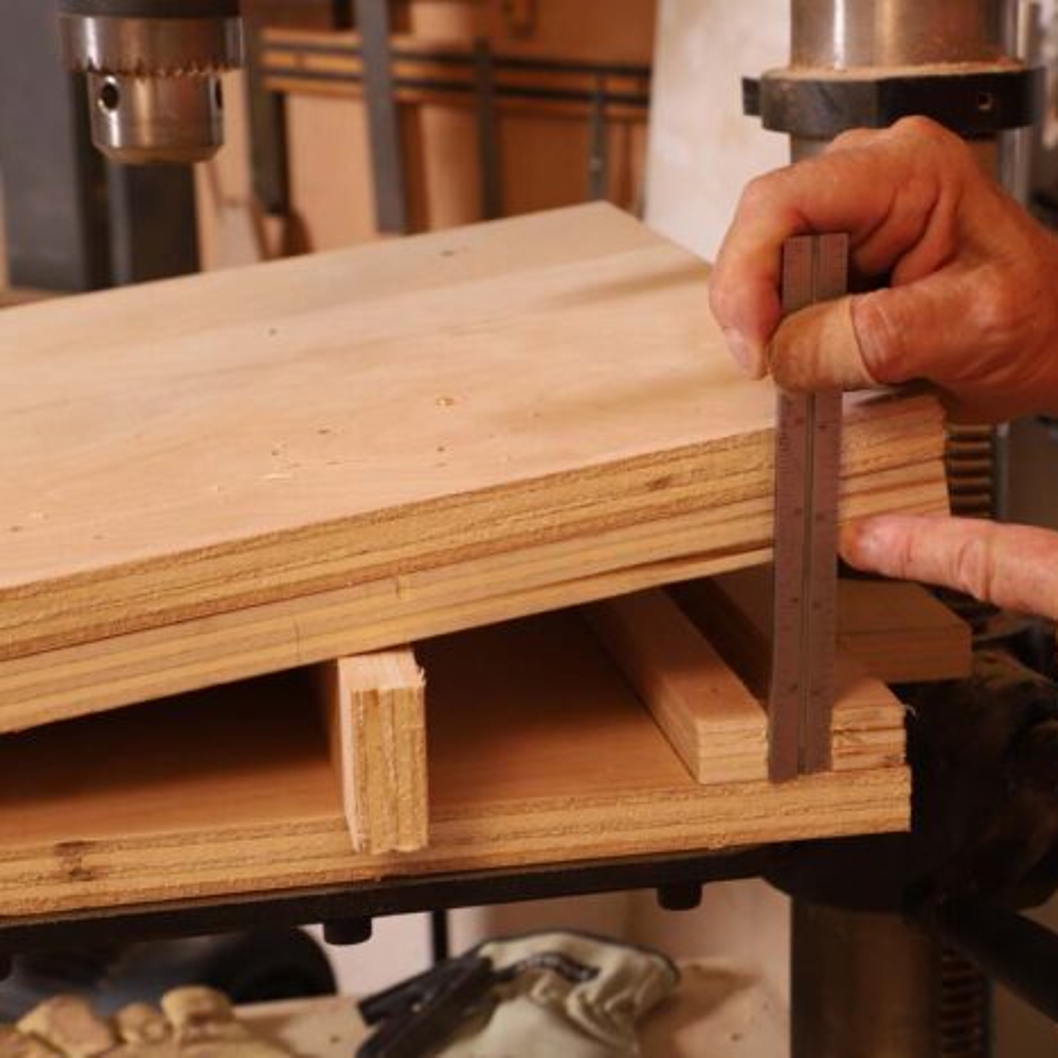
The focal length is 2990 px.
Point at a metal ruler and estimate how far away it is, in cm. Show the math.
Position in the image: (807, 535)
Endpoints: (794, 775), (816, 236)
Span in the image = sqrt((816 - 794)^2 + (775 - 236)^2) = 539 px
Actual span ≈ 15.3 cm
Distance = focal length * actual span / span in the image = 2990 * 15.3 / 539 = 84.9 cm
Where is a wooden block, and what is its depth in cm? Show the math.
Position in the image: (751, 660)
Endpoints: (689, 583), (902, 755)
Span in the image = sqrt((902 - 689)^2 + (755 - 583)^2) = 274 px
Actual span ≈ 8.2 cm
Distance = focal length * actual span / span in the image = 2990 * 8.2 / 274 = 89.5 cm
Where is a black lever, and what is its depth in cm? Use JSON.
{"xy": [1043, 968], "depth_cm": 89.5}
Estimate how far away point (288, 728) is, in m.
0.898
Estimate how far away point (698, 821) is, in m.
0.849
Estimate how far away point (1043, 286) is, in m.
0.906
